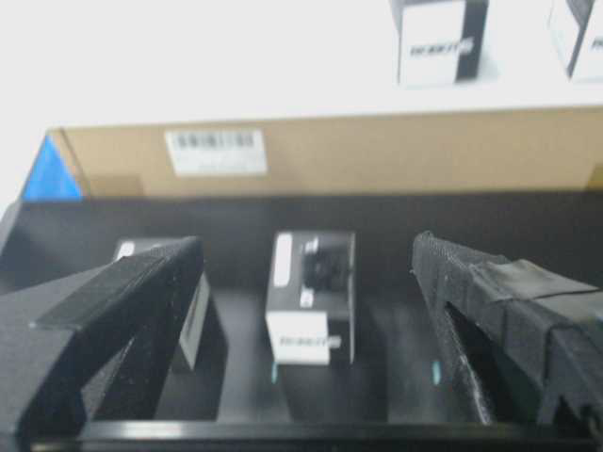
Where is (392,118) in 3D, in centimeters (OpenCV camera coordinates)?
(6.3, -7.8, 41.1)

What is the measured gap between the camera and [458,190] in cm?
46.1

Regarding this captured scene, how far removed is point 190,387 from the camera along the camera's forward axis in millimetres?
369

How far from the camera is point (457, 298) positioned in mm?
127

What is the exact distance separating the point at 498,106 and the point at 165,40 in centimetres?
23.0

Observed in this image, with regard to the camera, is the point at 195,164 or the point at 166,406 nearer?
the point at 166,406

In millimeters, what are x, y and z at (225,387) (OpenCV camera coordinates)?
(-43, 91, 366)

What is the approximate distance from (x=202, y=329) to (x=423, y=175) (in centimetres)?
19.4

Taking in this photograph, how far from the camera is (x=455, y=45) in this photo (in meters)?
0.35

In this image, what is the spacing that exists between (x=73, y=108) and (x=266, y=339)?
0.19 m

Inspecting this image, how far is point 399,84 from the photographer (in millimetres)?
365

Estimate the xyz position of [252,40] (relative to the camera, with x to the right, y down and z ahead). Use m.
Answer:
(-0.031, -0.133, 0.418)

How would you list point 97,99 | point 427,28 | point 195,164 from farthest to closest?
point 195,164, point 97,99, point 427,28

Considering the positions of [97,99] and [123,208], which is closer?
[97,99]

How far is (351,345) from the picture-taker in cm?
35.7

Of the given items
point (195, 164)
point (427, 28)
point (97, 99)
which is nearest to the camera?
point (427, 28)

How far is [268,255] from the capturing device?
432 millimetres

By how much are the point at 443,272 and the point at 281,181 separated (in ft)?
1.09

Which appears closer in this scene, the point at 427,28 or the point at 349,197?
the point at 427,28

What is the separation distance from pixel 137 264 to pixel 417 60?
27.3 centimetres

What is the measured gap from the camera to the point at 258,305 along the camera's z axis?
1.327 ft

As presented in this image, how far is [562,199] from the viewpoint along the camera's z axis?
1.463ft

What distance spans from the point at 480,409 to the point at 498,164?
0.34m
